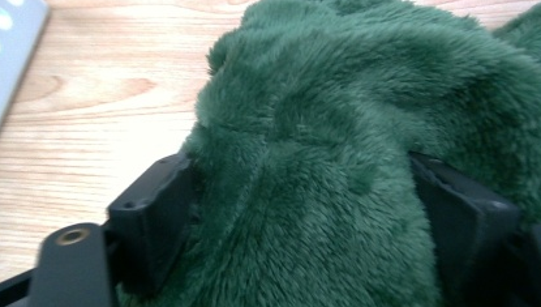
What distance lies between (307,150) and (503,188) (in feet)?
0.159

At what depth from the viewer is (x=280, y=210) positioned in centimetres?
6.7

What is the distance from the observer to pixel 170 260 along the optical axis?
0.072m

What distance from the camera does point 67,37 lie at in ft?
0.512

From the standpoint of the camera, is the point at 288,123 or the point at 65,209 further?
the point at 65,209

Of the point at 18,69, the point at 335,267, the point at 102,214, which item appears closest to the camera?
the point at 335,267

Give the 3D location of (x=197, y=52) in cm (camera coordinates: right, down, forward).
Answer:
(-3.7, -5.1, 14.5)

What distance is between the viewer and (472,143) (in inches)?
2.81

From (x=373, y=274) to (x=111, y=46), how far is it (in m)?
0.164

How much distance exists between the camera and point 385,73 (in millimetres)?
67

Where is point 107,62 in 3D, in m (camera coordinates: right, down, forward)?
(-0.086, -0.048, 0.148)

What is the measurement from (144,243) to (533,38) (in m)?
0.135

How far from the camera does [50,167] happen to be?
131 mm

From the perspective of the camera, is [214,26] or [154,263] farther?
[214,26]

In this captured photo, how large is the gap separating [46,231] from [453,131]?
0.157 metres

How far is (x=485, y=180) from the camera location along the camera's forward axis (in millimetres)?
71

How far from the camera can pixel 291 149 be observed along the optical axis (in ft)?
0.228

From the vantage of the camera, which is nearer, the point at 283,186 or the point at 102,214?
the point at 283,186

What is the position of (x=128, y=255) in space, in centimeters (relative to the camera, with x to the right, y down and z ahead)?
(-3.2, 2.3, 6.5)

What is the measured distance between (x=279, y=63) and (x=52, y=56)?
14.7 cm

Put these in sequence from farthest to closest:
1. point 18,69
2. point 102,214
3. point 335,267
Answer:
point 18,69, point 102,214, point 335,267

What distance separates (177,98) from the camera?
13.8 cm

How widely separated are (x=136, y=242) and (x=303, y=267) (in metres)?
0.037
